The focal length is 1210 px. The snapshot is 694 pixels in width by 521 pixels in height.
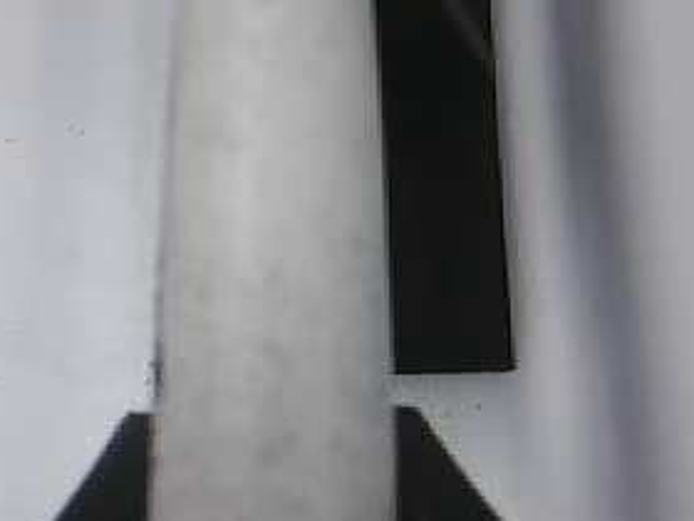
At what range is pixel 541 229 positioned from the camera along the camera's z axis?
316 mm

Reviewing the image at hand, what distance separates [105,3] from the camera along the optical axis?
0.33 m

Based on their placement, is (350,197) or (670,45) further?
(670,45)

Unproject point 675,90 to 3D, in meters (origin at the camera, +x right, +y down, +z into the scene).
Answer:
(0.085, -0.044, 0.321)

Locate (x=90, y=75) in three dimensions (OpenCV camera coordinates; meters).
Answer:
(-0.070, -0.051, 0.331)

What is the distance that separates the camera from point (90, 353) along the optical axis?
317 millimetres

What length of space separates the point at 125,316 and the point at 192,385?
23.1 cm

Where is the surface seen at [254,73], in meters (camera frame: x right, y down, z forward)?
(-0.007, -0.015, 0.094)

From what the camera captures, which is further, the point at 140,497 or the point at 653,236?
the point at 653,236

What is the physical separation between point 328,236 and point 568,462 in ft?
0.74

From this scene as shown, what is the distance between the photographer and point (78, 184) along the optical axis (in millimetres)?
325

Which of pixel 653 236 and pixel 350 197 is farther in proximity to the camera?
pixel 653 236

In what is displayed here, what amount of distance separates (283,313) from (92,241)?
24.0cm

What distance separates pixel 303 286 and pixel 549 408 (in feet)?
0.74

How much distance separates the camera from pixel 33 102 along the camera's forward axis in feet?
1.08

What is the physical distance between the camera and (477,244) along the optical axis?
31.3cm

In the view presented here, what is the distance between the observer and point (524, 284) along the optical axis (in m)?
0.31

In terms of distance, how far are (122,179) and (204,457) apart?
0.795 feet

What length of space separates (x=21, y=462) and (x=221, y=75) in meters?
0.24

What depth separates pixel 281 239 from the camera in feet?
0.30

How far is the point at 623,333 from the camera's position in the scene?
311 mm
